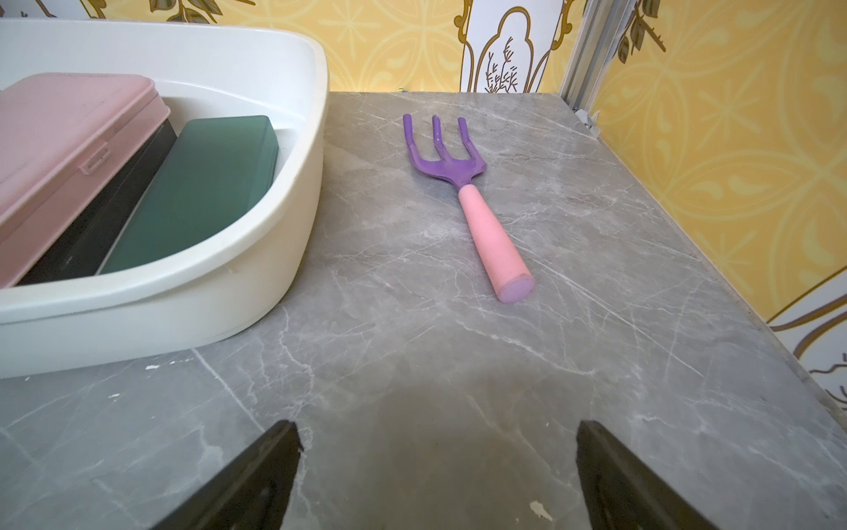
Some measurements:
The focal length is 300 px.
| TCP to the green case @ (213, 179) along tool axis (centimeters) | 15.6 |
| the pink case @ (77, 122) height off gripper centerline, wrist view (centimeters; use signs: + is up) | 7.9 |
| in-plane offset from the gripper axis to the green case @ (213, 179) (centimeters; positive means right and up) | -16.0, 4.4 |
